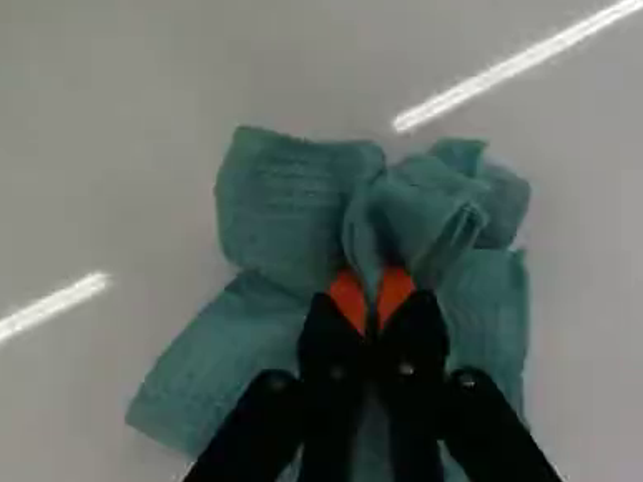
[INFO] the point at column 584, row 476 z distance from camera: 8in
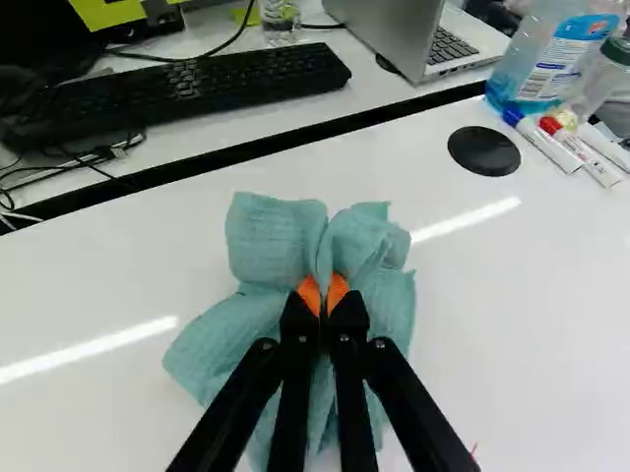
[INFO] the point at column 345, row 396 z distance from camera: 4in
